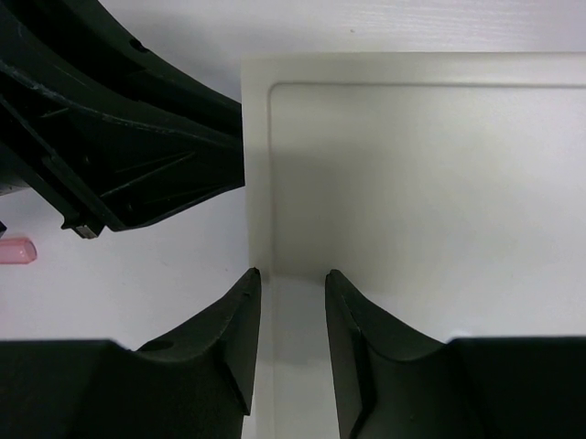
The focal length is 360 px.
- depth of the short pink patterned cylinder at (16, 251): 37.1 cm
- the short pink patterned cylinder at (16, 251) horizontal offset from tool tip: 29.0 cm to the left
